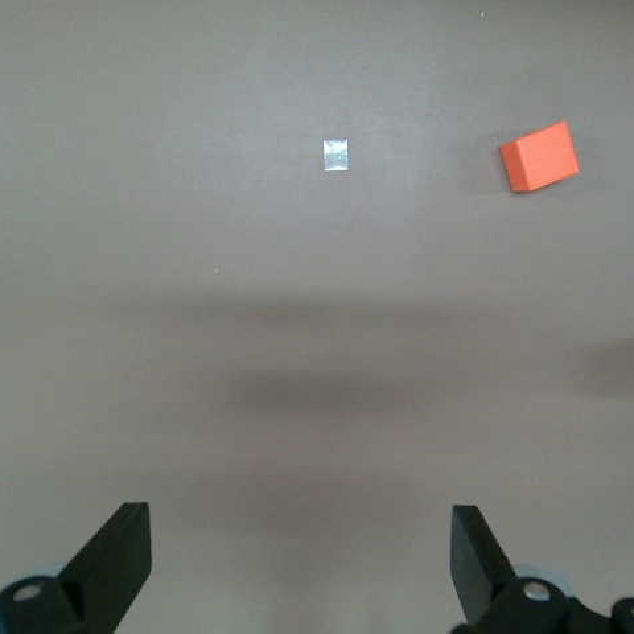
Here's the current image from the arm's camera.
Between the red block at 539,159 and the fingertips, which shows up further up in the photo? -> the red block at 539,159
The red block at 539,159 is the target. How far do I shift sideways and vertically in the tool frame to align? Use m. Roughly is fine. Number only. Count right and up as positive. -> [0.20, 0.19]
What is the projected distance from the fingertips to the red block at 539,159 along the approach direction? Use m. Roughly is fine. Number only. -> 0.33
